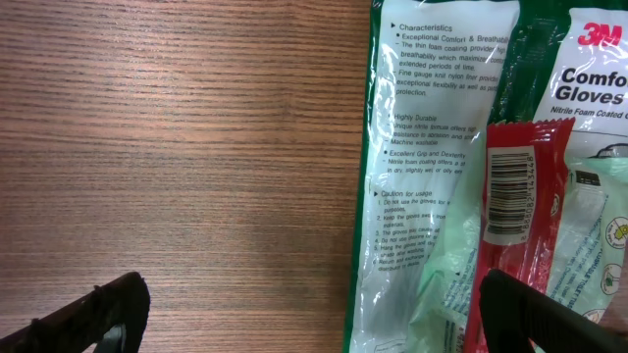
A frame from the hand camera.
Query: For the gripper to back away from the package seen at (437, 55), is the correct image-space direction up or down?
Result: down
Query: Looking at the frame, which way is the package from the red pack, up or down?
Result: up
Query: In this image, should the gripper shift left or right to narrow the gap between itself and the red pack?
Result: right
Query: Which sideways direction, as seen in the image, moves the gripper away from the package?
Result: left
